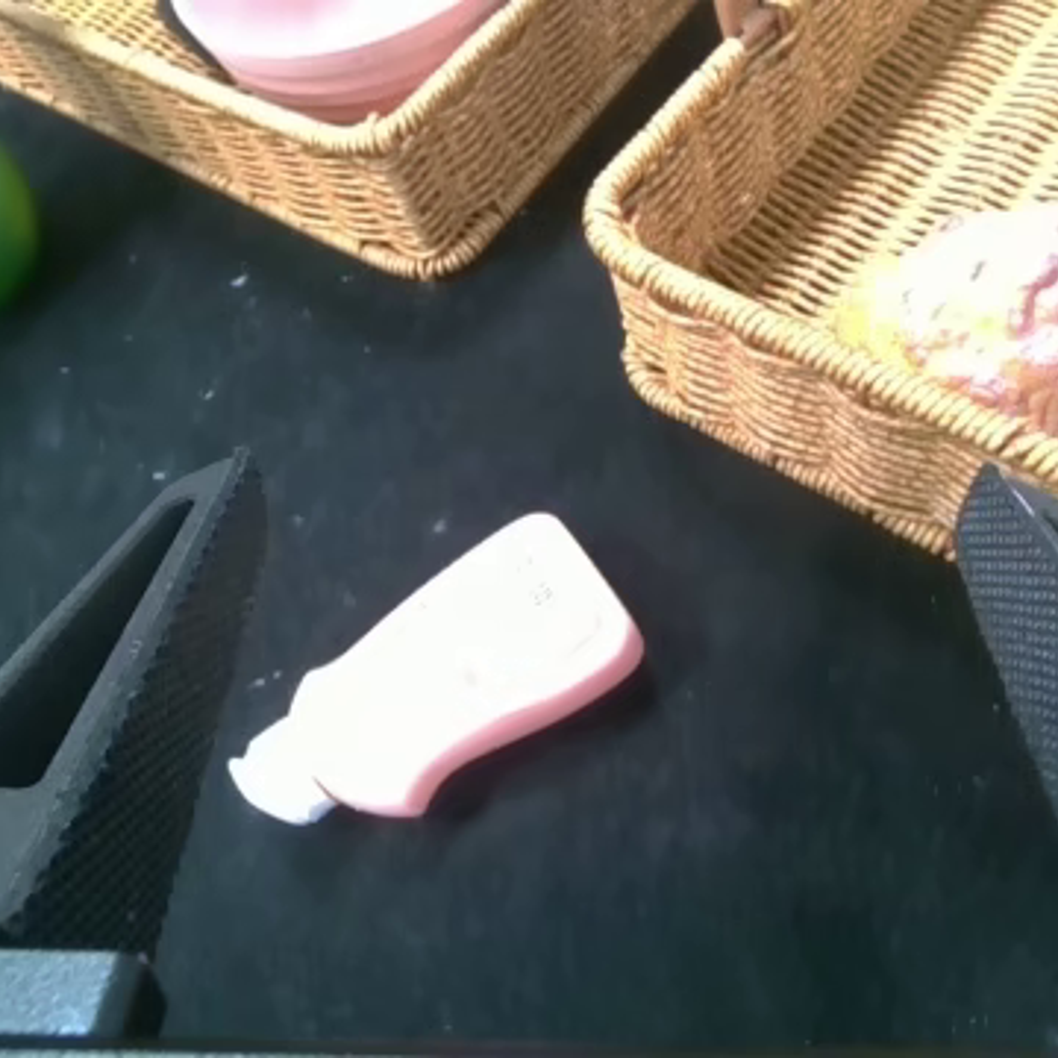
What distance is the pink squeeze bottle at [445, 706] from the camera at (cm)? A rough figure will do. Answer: roughly 25 cm
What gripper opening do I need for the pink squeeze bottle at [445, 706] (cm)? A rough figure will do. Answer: roughly 5 cm
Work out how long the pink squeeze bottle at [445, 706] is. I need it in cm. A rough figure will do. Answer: roughly 11 cm
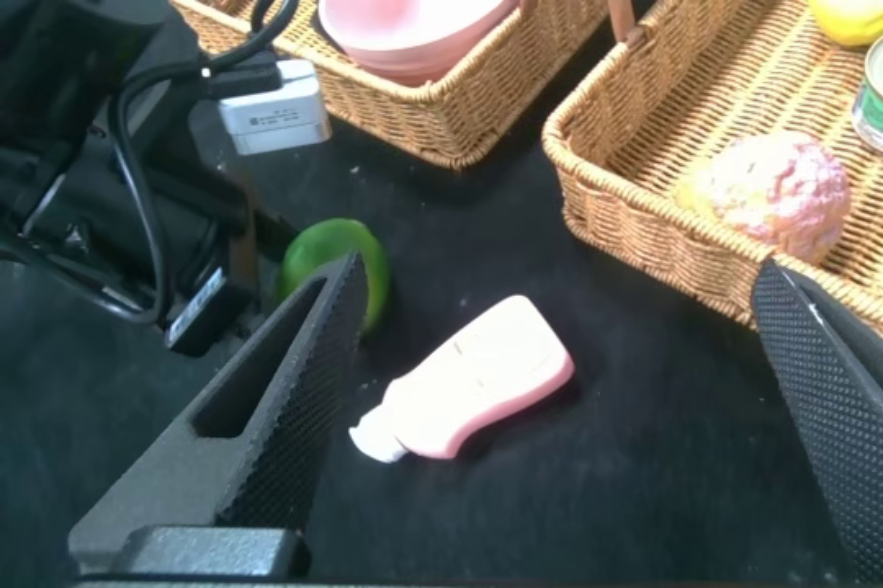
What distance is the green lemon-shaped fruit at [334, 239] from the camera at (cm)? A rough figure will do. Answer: roughly 30 cm
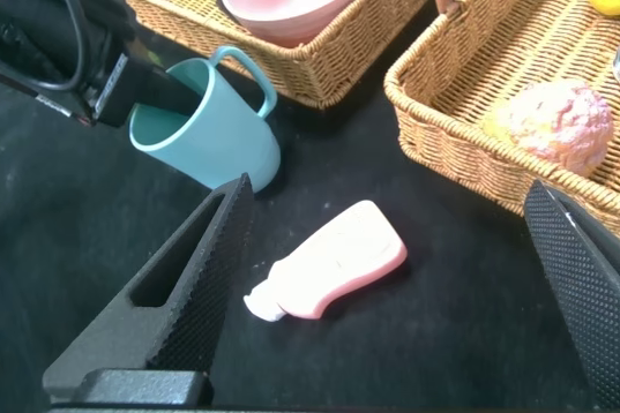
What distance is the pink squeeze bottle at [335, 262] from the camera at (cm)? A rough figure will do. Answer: roughly 25 cm
